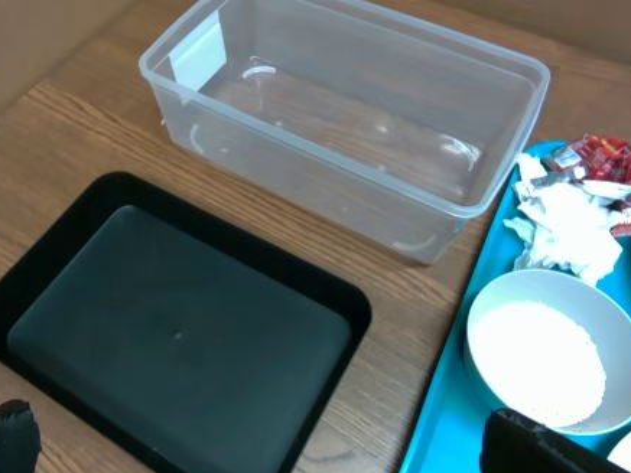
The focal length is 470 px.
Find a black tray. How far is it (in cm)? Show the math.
Pixel: (184, 332)
Endpoints: (21, 259), (318, 417)
Size in the image = sqrt((318 - 21)^2 + (417 - 259)^2) = 336 px
Actual size: about 27.2 cm
Depth = focal length * actual size / size in the image = 470 * 27.2 / 336 = 38.0 cm
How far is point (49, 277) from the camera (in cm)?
41.3
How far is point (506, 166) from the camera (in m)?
0.344
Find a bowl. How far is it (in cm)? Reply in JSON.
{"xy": [546, 287], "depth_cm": 36.0}
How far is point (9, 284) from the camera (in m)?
0.382
